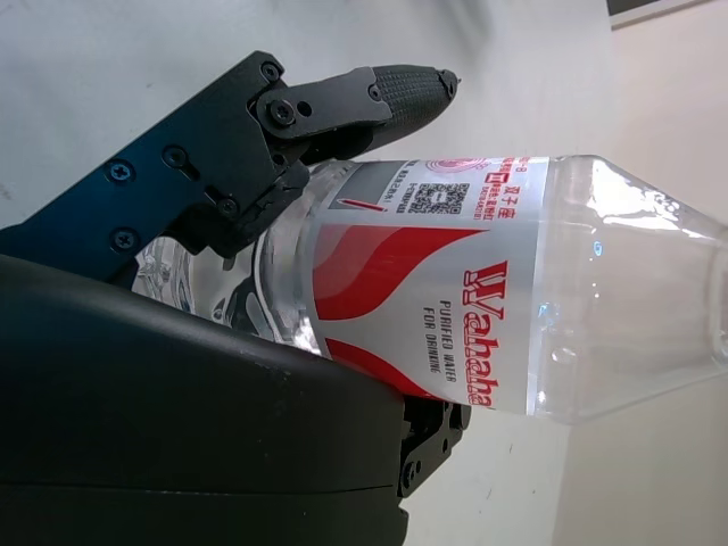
- the point at (383, 49) depth estimate: 28.2 centimeters
- estimated depth of the point at (360, 52): 26.4 centimeters
- dist the point at (443, 147) to the point at (360, 52): 11.0 centimeters
